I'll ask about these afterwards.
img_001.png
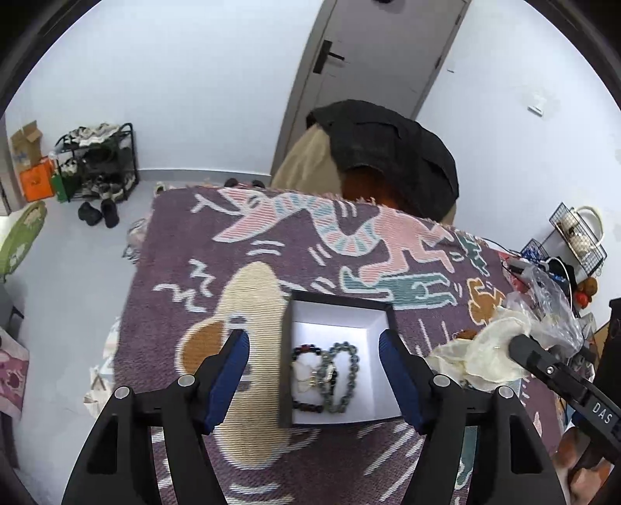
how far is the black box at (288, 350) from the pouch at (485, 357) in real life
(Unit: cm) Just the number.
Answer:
14.9
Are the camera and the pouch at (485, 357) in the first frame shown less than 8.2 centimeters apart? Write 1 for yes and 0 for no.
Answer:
0
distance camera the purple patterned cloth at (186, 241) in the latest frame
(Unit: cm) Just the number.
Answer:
27.6
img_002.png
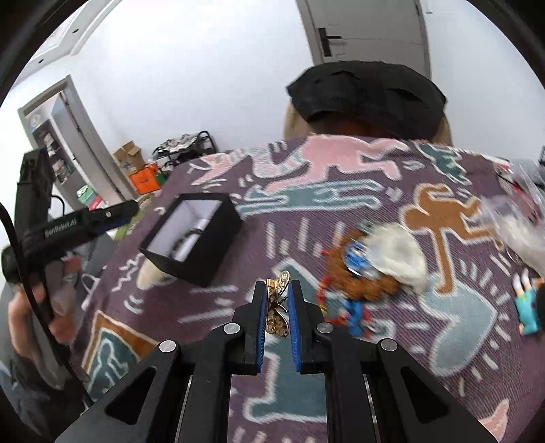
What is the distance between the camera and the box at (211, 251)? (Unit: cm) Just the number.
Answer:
25.3
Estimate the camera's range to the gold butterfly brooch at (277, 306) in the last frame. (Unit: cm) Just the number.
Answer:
12.3
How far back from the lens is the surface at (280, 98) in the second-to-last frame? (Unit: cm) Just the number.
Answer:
119.0
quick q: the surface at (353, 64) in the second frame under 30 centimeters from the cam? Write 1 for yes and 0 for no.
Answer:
0
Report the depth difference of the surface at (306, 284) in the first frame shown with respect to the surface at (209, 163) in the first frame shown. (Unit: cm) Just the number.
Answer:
-116.3
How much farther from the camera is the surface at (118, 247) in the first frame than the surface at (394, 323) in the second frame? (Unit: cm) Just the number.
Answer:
84.8
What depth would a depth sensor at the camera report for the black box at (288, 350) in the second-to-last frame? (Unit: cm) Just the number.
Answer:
18.1
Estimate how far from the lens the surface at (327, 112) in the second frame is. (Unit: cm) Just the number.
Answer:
49.3
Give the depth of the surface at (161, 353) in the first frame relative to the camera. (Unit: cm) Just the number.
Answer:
18.6
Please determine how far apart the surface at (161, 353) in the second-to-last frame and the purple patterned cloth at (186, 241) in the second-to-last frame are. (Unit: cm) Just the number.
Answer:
14.8
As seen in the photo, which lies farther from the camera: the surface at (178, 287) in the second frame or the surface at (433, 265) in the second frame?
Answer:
surface at (178, 287) in the second frame
